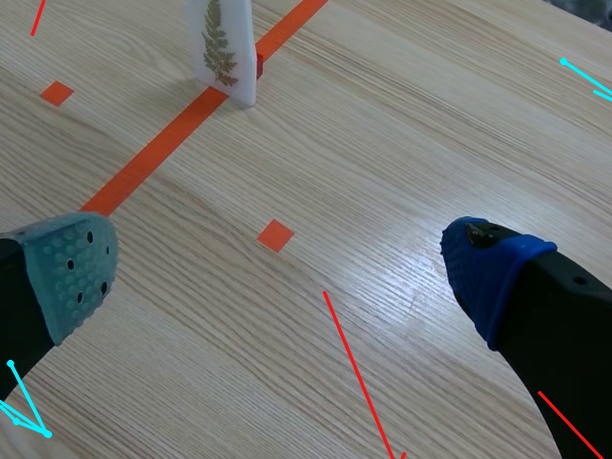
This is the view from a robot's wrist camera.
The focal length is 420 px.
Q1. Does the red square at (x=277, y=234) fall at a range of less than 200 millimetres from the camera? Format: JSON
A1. {"value": false}

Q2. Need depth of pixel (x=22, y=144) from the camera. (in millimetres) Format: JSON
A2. {"value_mm": 315}

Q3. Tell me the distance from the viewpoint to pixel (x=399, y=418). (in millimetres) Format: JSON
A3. {"value_mm": 261}

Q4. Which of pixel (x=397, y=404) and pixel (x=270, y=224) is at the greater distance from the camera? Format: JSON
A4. {"value": "pixel (x=270, y=224)"}

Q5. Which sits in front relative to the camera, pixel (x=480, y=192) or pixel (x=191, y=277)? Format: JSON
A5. {"value": "pixel (x=191, y=277)"}

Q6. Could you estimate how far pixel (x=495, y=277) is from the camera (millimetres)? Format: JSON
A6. {"value_mm": 89}

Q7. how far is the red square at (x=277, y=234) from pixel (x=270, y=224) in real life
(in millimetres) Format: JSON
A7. {"value_mm": 10}

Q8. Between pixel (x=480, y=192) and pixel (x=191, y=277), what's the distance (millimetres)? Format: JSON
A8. {"value_mm": 236}

